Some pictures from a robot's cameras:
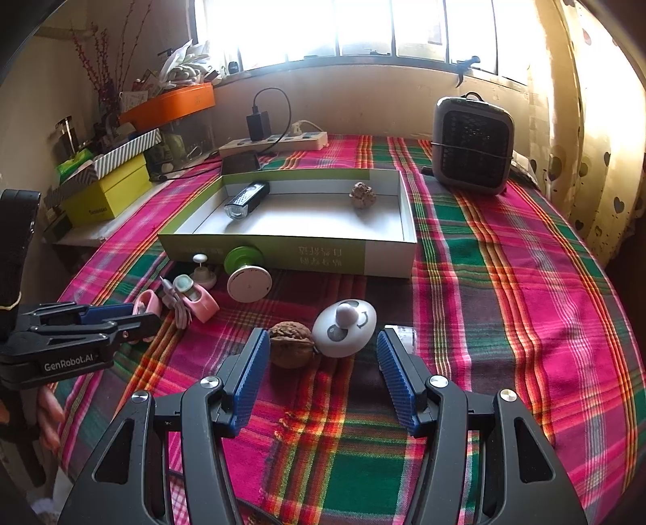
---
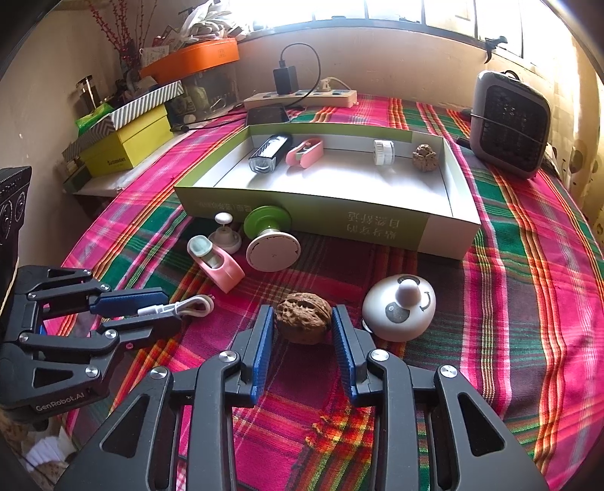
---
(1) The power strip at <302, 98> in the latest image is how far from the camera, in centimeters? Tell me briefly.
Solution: I'd say 40.1 cm.
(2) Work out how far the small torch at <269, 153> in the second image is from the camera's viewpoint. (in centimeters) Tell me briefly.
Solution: It's 22.1 cm away.
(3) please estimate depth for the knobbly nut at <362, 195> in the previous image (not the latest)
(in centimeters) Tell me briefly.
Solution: Close to 25.2 cm.
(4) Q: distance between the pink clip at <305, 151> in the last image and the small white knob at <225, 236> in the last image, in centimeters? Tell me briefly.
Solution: About 13.5 cm, straight-line.
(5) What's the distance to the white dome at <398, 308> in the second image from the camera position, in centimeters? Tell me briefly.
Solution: Around 10.5 cm.
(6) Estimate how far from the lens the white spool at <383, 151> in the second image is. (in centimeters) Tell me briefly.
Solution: Roughly 20.2 cm.
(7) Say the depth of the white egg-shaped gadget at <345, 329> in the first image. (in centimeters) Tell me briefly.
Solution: It's 14.0 cm away.
